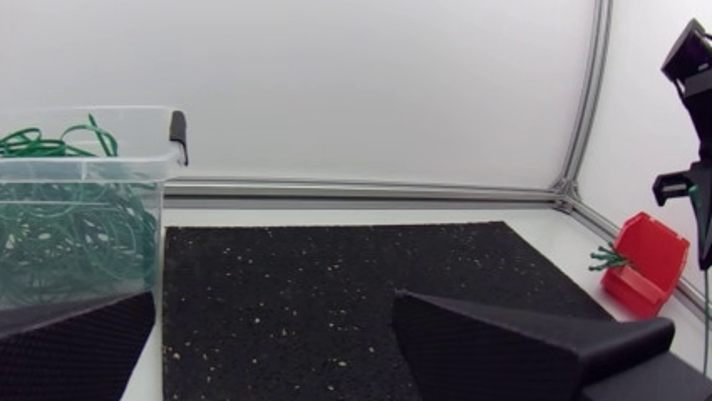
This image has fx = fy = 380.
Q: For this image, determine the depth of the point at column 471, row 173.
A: 81.6 centimetres
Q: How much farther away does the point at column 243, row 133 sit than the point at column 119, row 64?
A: 13.0 centimetres
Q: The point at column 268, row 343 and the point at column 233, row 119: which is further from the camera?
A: the point at column 233, row 119
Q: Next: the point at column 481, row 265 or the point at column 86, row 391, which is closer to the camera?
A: the point at column 86, row 391
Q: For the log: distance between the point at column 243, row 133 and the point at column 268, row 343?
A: 36.4 centimetres
